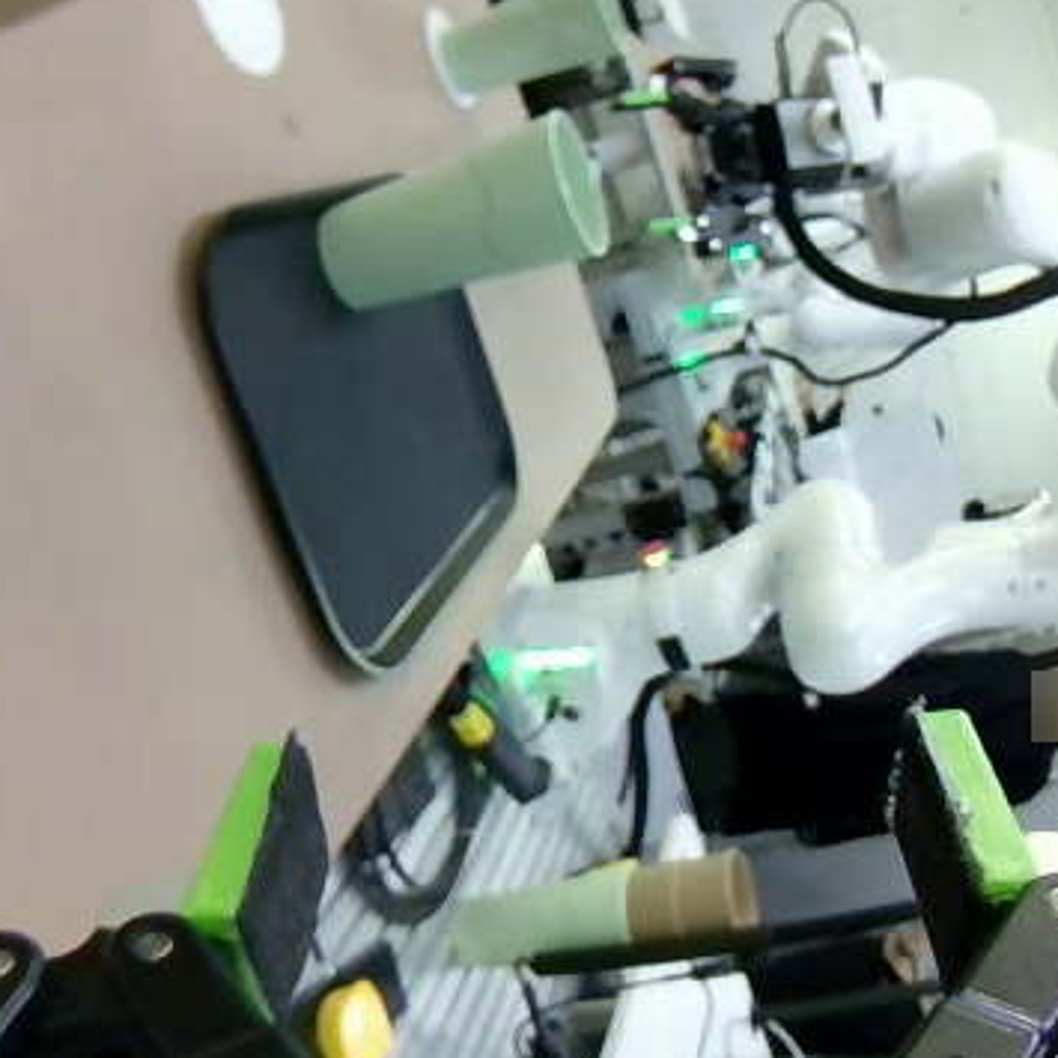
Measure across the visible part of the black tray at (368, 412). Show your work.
Real size ≈ 26.1 cm
Edges: (288, 200), (444, 600)
Apparent size = √((444 - 288)² + (600 - 200)²) = 429 px
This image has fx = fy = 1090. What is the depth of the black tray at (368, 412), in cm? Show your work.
Distance from the camera = focal length · real size / apparent size = 1090 · 26.1 / 429 = 66.3 cm
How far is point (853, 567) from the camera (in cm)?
99.6
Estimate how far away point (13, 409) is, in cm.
37.7
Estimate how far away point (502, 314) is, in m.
0.928
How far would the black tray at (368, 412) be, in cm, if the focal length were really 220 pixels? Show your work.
Distance from the camera = focal length · real size / apparent size = 220 · 26.1 / 429 = 13.4 cm
